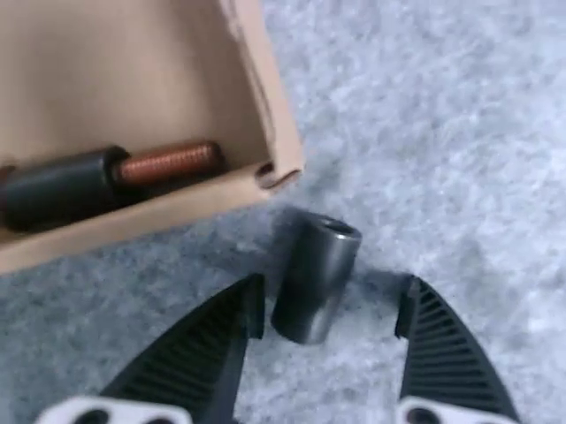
Tell me the actual length of the dark sleeve. [m] Answer in JSON. Answer: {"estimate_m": 0.038}
In terms of distance to the camera, which is greater: the dark sleeve or the cardboard box? Answer in JSON. Answer: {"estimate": "dark sleeve"}
How much jaw opening does the dark sleeve require, in m? Answer in JSON. Answer: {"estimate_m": 0.018}
